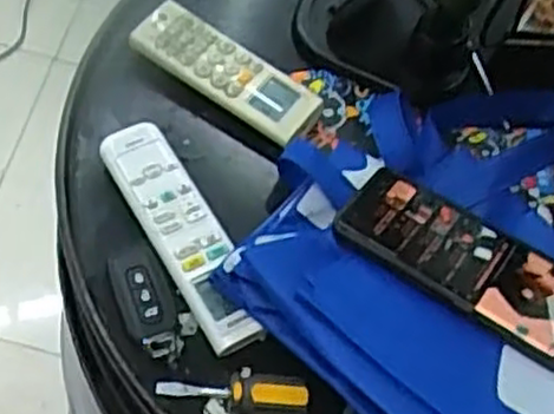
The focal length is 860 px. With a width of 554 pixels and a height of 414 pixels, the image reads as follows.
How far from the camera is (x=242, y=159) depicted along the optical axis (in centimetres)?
64.1

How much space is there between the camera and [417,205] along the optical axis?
0.595 meters

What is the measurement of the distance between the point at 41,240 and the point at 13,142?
209 millimetres

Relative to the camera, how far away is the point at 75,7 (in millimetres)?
1729

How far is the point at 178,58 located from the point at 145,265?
0.168 metres

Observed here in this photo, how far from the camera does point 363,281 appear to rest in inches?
22.00

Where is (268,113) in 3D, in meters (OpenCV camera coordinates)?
(-0.007, -0.072, 0.666)

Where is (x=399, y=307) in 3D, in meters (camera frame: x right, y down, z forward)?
(0.076, 0.062, 0.546)

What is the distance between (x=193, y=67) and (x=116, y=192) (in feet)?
0.364

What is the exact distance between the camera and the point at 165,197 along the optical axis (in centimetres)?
58.6

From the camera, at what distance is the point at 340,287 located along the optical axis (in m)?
0.548

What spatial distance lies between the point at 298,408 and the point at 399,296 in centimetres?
9.5

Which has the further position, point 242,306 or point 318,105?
point 318,105

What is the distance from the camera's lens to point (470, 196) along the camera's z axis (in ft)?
1.999

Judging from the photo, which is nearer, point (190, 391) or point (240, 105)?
point (190, 391)

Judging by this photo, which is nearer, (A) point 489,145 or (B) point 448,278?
(B) point 448,278

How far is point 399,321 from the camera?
537 millimetres

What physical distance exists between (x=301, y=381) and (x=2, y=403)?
107.3cm

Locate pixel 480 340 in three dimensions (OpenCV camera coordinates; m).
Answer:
(0.122, 0.081, 0.539)

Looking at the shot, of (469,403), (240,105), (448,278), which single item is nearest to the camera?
(469,403)

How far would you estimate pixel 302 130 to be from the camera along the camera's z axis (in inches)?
25.47

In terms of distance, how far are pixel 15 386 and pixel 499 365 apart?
1.131m

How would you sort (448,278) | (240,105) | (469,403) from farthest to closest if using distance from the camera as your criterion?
1. (240,105)
2. (448,278)
3. (469,403)
